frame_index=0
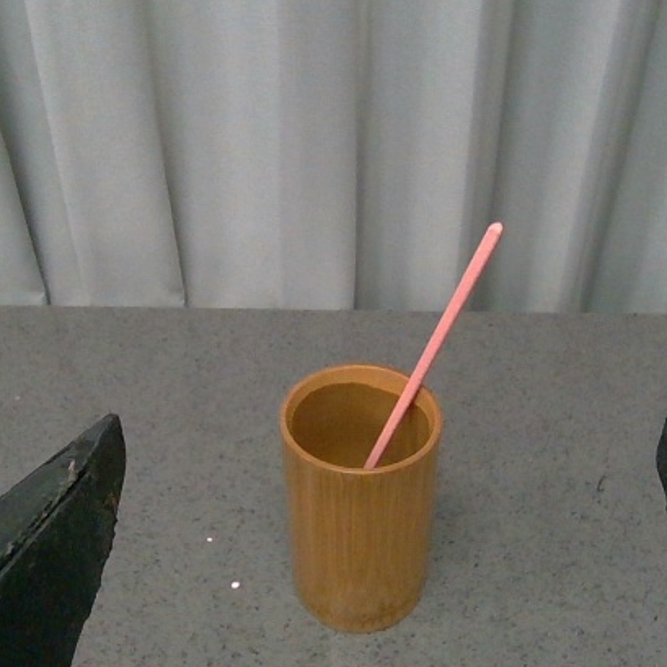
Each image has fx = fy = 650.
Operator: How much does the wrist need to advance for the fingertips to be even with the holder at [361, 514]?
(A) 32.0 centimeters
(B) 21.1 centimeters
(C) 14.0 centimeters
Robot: C
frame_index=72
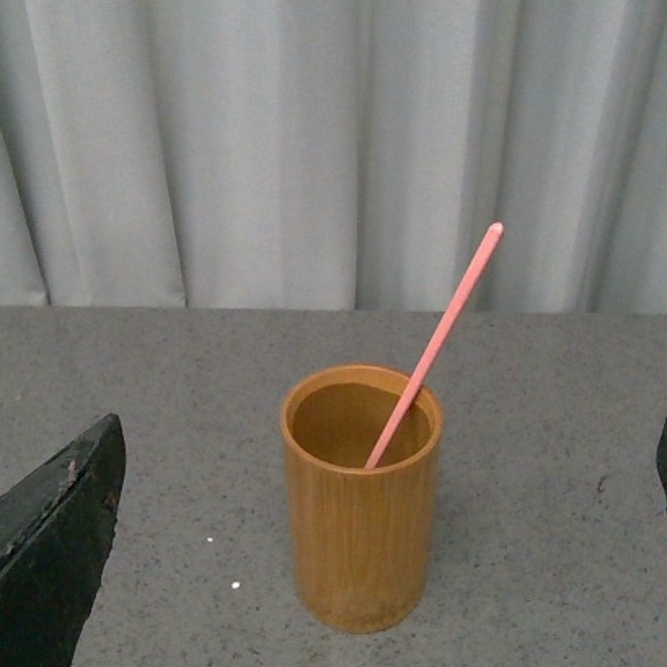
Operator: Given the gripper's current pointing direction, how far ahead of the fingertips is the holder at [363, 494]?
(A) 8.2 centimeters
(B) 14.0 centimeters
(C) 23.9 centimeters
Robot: B
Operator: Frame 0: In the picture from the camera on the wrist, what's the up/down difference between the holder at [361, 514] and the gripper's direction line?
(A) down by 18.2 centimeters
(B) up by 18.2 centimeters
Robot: A
